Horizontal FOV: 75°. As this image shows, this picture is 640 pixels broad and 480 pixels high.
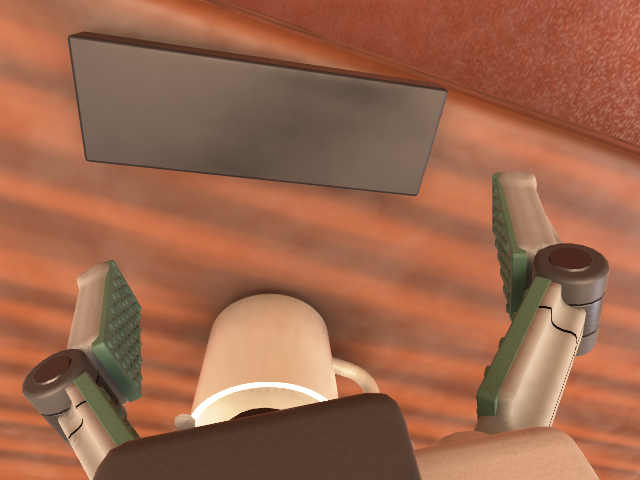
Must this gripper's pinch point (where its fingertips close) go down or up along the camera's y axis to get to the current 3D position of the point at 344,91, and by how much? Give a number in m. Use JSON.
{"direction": "up", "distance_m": 0.075}

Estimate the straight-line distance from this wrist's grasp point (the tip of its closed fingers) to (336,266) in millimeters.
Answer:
128

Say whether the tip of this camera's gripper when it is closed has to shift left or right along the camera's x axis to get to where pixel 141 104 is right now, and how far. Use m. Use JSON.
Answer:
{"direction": "left", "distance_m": 0.081}

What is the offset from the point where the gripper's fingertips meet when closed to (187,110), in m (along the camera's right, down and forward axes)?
(-0.060, -0.065, 0.048)

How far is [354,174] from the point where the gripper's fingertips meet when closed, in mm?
85

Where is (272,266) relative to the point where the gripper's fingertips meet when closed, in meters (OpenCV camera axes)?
(-0.026, 0.016, 0.122)

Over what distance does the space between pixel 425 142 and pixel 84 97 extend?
17.1 centimetres

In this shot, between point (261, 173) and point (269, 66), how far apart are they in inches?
2.14

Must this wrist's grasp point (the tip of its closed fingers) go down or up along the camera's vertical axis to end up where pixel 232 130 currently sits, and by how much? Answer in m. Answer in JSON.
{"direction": "up", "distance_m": 0.057}

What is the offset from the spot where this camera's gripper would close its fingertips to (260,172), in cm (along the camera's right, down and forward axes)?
(-2.7, -3.8, 6.8)

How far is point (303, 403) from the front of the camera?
301mm

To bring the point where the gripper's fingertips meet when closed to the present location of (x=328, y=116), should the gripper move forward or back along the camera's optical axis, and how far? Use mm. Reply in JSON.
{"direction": "forward", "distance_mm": 55}

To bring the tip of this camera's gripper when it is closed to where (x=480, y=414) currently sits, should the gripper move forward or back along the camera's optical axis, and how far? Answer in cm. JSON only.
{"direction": "back", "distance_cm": 7.7}

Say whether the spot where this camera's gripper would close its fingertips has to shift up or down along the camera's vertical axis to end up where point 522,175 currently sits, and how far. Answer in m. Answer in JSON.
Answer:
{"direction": "up", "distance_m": 0.023}

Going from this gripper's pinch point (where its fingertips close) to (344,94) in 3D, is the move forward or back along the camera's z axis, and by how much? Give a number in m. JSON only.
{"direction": "forward", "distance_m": 0.050}

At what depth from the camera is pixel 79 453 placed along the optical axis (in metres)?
0.094

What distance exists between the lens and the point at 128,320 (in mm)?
145

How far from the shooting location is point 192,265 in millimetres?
275

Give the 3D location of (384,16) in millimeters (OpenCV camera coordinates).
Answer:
(90, -313, 589)

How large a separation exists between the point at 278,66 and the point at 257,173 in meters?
0.055
